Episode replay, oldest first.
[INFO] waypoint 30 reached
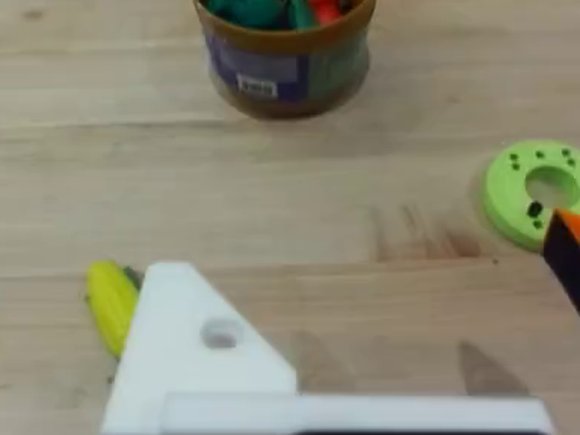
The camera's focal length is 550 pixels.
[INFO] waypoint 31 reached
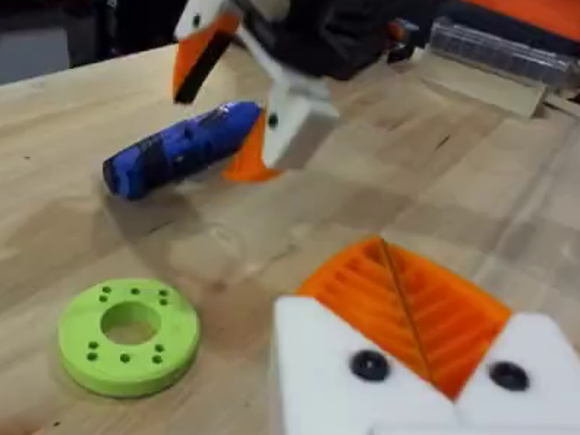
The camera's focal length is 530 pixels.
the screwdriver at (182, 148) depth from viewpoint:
0.504 meters
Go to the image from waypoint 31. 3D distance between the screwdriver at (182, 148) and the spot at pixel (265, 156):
0.146 meters
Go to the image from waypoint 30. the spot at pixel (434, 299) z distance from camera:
0.367 meters
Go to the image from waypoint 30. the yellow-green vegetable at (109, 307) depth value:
0.345 meters
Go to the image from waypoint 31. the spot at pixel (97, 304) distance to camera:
0.342 meters
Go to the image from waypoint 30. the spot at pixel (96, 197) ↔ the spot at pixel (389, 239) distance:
0.223 meters
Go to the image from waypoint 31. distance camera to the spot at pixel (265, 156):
0.387 meters
